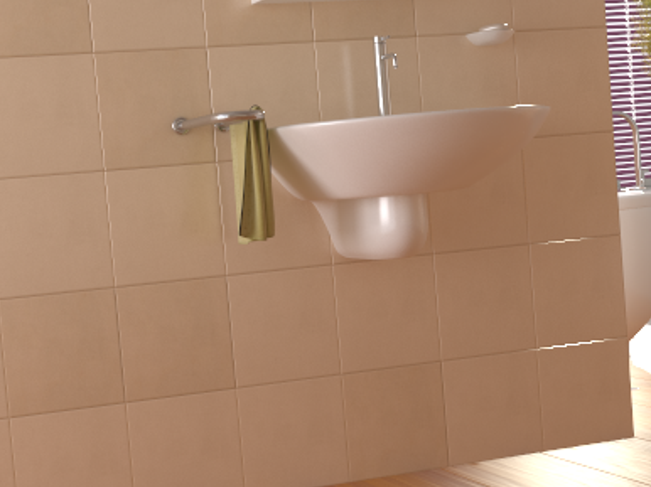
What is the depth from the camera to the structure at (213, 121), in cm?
332.3
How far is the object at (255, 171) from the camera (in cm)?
334.7
